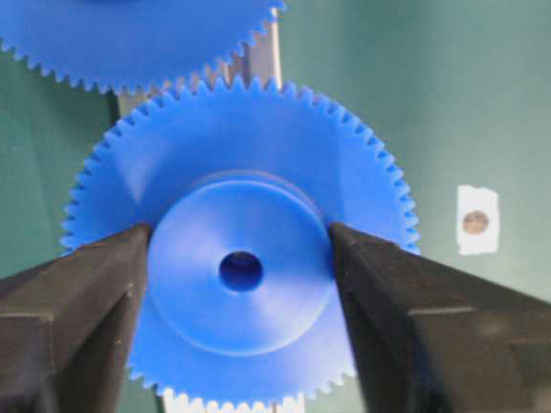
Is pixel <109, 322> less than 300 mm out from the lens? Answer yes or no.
yes
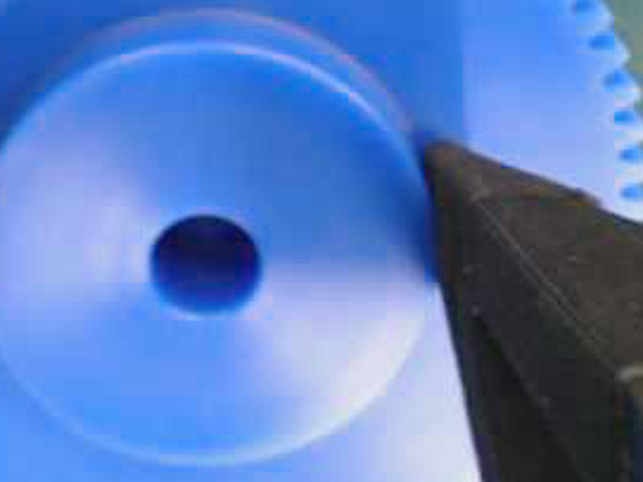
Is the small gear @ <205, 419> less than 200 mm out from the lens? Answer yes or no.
yes
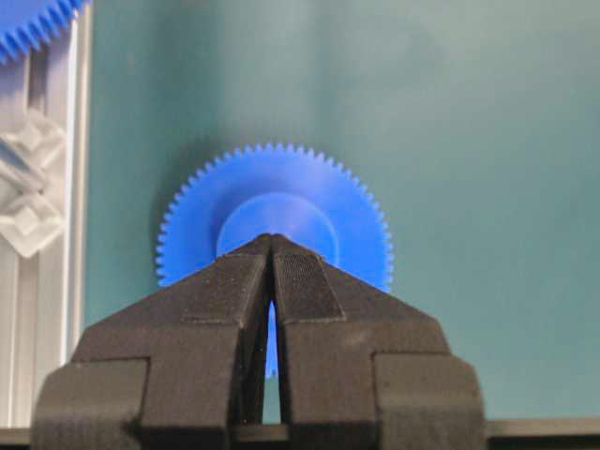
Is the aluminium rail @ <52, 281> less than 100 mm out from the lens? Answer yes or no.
no
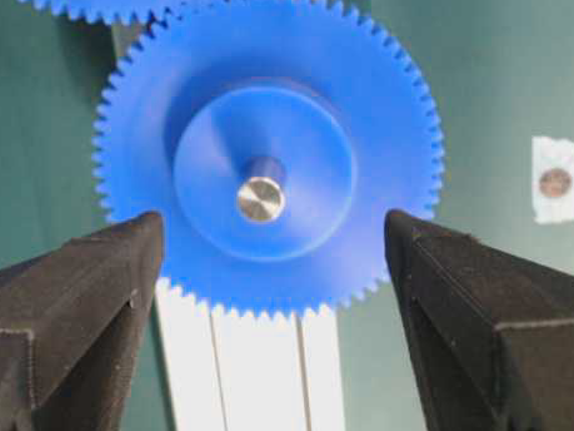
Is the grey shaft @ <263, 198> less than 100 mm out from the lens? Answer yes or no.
no
